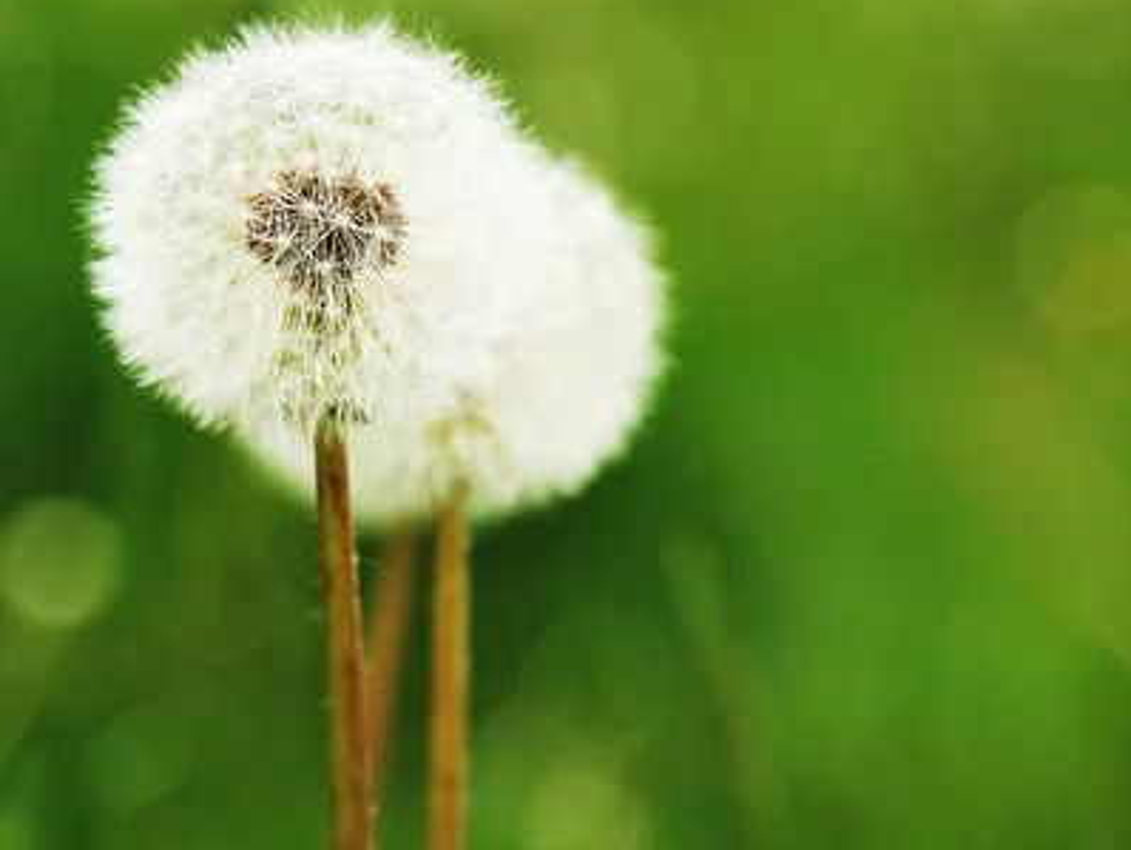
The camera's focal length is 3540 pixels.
Edge to edge, how wide is the fuzzy white sphere near (x=314, y=228)? (in cm) -> 4.4 centimetres
Determine the distance from the seed head center near (x=325, y=228) to the fuzzy white sphere near (x=314, y=228). (in cm) -> 0.1 centimetres
Tell me the width of the seed head center in the real world. (in cm) -> 1.5 centimetres
